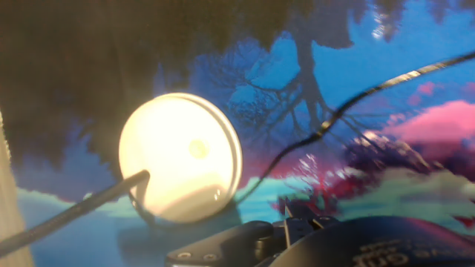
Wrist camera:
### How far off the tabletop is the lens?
Approximately 32.4 cm.

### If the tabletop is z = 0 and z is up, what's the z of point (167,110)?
Approximately 2.5 cm.

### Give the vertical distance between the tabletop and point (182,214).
Approximately 2.3 cm.

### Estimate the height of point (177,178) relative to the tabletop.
Approximately 2.9 cm.

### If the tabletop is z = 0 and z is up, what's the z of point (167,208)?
Approximately 2.6 cm.

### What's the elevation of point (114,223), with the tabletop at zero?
Approximately 0.0 cm.

